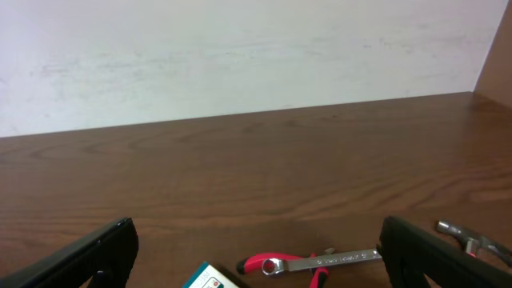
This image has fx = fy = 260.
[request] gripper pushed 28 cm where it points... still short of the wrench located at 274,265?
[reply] no
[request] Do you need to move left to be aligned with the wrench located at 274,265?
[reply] no
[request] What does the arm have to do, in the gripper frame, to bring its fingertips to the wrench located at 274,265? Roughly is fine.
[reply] 1 in right, 6 in down, 5 in forward
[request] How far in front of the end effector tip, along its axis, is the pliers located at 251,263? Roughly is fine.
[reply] around 5 in
